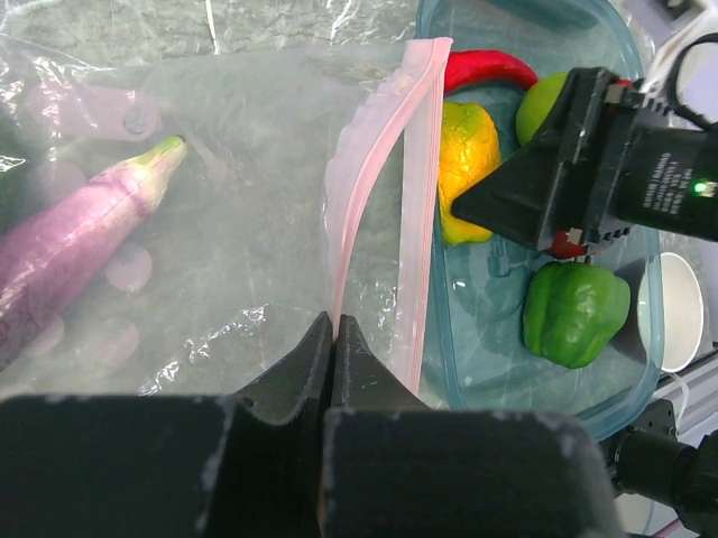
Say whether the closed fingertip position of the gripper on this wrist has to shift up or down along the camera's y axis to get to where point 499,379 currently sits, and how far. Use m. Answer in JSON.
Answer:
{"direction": "down", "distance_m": 0.080}

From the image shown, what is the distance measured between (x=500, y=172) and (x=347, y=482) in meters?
0.284

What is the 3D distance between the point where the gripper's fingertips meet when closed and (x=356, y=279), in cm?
18.6

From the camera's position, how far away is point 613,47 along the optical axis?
49.9 centimetres

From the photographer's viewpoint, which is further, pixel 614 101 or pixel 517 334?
pixel 517 334

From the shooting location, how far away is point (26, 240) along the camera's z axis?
24.0cm

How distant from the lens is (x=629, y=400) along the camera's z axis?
1.275ft

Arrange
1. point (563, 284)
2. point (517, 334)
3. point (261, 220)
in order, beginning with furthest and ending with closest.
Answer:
point (517, 334)
point (563, 284)
point (261, 220)

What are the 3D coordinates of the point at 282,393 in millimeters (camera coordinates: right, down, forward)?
(-14, 23, 81)

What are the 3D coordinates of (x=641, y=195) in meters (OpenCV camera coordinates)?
(0.156, -0.042, 0.239)

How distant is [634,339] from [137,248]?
0.418 m

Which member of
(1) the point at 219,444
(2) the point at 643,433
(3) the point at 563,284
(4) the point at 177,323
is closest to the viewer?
(1) the point at 219,444

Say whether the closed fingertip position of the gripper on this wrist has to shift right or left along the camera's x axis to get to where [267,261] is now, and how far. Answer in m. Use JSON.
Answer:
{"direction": "left", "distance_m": 0.056}

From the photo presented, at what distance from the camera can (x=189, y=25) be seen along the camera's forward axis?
0.934 ft

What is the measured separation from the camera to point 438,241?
1.196 ft

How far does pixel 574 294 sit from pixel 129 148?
348mm

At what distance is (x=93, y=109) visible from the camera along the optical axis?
258 mm

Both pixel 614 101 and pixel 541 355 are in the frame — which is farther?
pixel 541 355

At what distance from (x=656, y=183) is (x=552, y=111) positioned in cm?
6.9

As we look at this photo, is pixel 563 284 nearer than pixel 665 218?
No

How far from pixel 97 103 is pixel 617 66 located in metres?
0.535

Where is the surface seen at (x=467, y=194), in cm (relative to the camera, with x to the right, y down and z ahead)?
(7.8, -5.5, 31.0)

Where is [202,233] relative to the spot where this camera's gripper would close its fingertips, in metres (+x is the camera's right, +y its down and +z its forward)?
(-0.095, -0.043, 0.135)

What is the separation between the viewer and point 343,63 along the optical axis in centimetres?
33.6

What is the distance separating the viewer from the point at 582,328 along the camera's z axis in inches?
14.18

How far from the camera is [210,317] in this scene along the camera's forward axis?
0.934 feet
